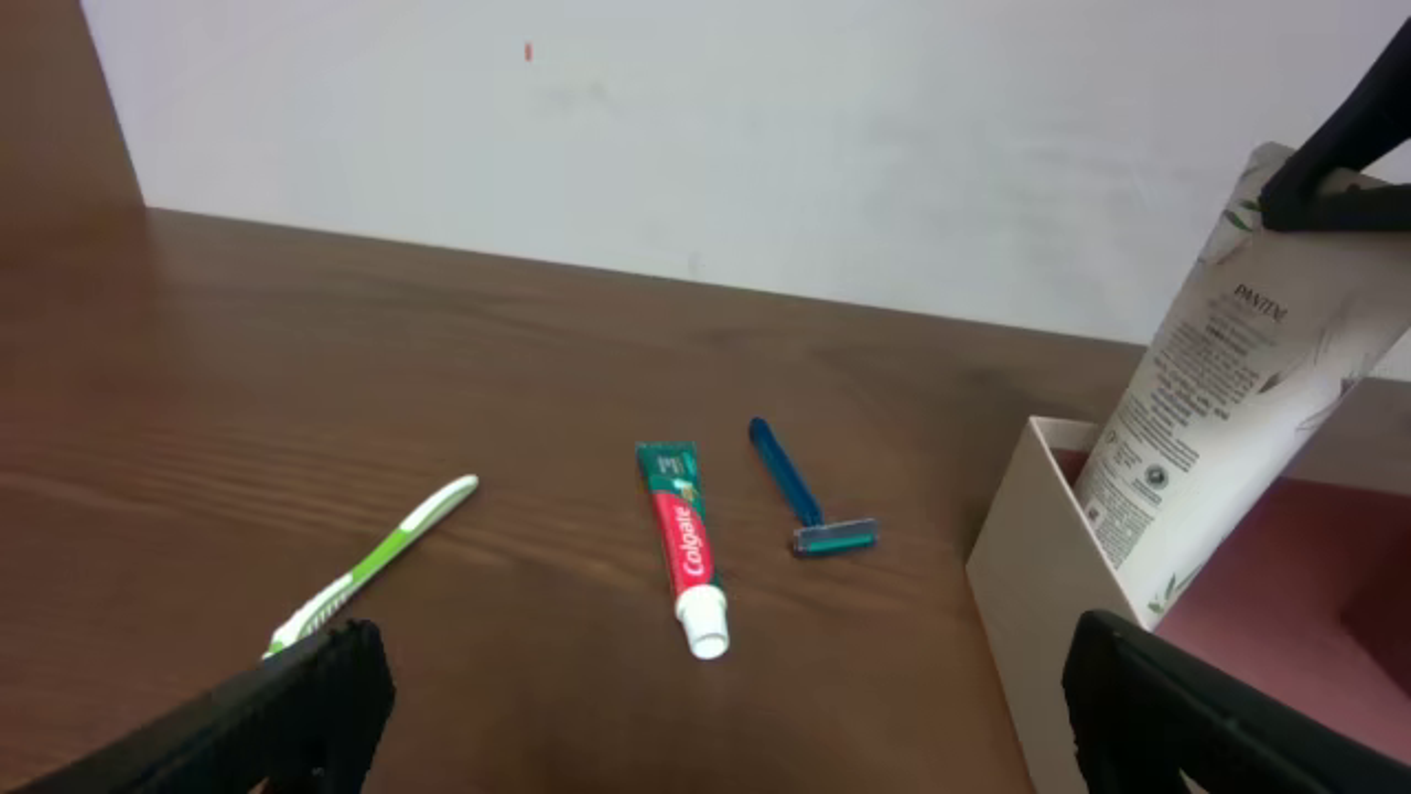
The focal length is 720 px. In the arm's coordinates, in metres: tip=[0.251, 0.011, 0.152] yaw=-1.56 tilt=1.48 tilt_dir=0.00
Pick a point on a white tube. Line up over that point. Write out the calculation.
White tube: pixel (1240, 362)
Going straight down, the gripper lands: below the picture
Gap right in the picture: about 0.167 m
Gap up in the picture: about 0.132 m
Picture right, in the arm's axes = (cos(yaw), sin(yaw)) = (cos(-1.56), sin(-1.56)) = (0.011, -1.000)
Picture up, in the arm's axes = (-sin(yaw), cos(yaw)) = (1.000, 0.011)
Move = gap right * picture right + gap up * picture up = 0.167 * (0.011, -1.000) + 0.132 * (1.000, 0.011) = (0.134, -0.166) m
New position = tip + move = (0.251, 0.011) + (0.134, -0.166) = (0.385, -0.155) m
Length of the move = sqrt(0.134^2 + (-0.166)^2) = 0.213 m
Lined up already (within 0.02 m)? 0.213 >= 0.02, so no
